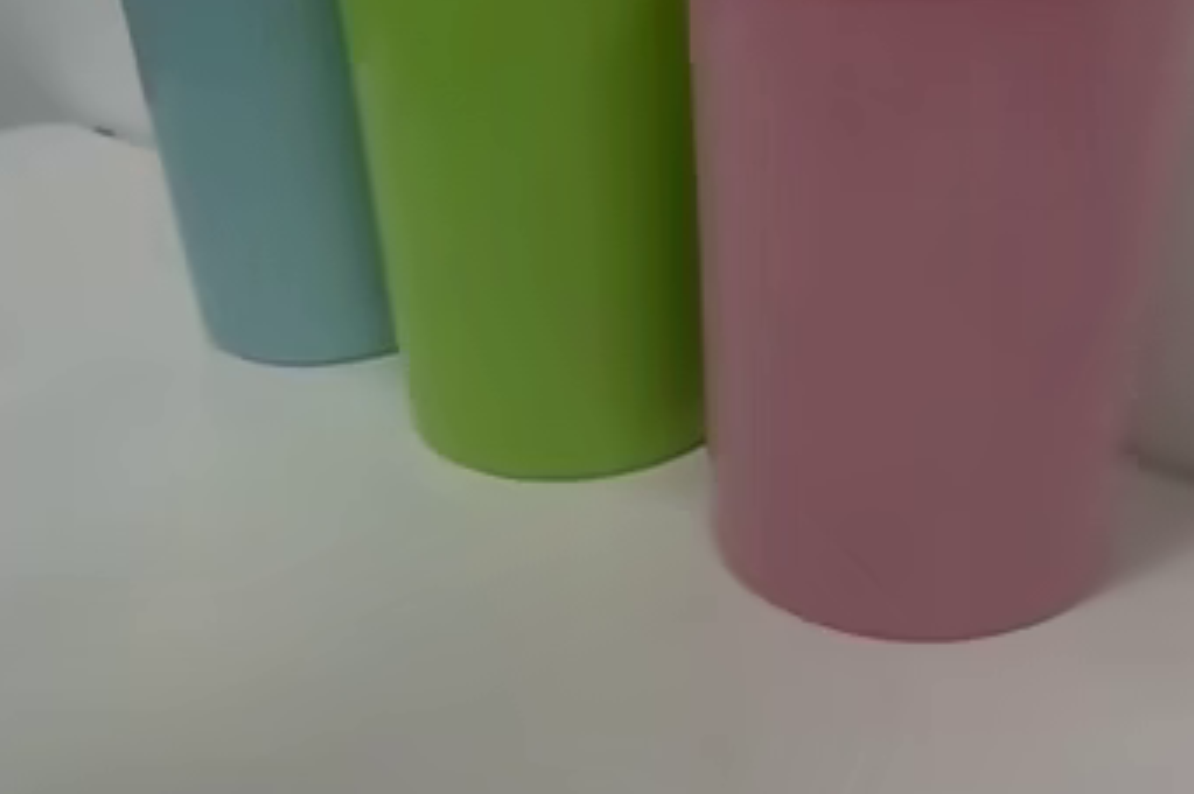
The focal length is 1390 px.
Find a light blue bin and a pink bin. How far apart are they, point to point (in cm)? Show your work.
Light blue bin: at (229, 1), depth ≈ 58.6 cm
Pink bin: at (933, 187), depth ≈ 38.9 cm
Offset across the image ≈ 28.6 cm
Depth offset = 58.6 - 38.9 = 19.7 cm
Distance = √(offset across the image² + depth offset²) = √(28.6² + 19.7²) = 34.7 cm
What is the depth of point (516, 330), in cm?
54.6
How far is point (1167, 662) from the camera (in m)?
0.461
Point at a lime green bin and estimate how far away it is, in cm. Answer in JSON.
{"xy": [519, 78], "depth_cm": 48.7}
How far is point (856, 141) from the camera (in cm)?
39.0
